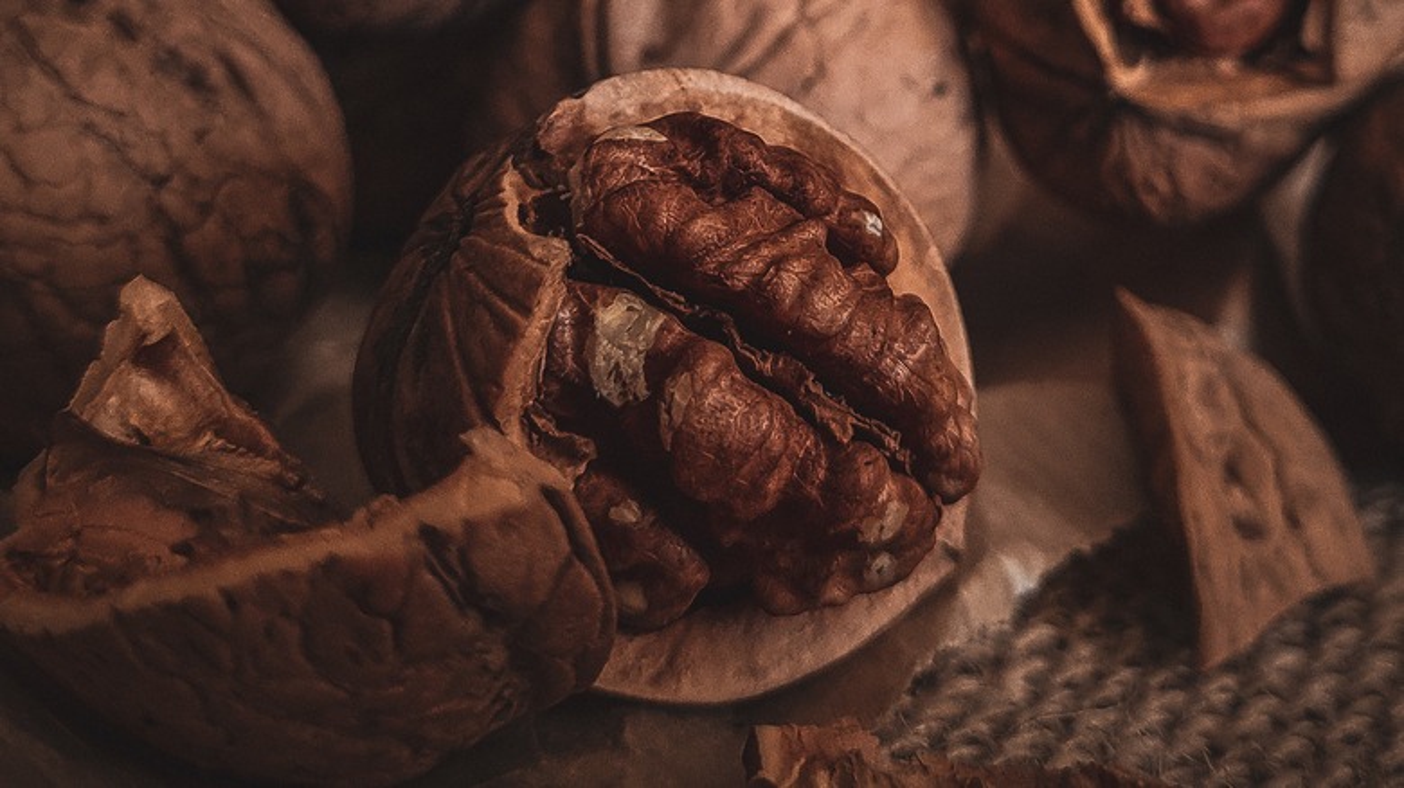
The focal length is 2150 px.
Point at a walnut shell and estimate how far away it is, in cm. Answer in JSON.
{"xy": [512, 322], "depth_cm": 11.9}
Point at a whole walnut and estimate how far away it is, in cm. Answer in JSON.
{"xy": [690, 351], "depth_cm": 12.1}
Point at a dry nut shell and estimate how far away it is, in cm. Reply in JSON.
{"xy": [1237, 477], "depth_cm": 15.1}
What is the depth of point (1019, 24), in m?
0.159
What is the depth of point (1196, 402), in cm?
15.2
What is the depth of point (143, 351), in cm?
12.1
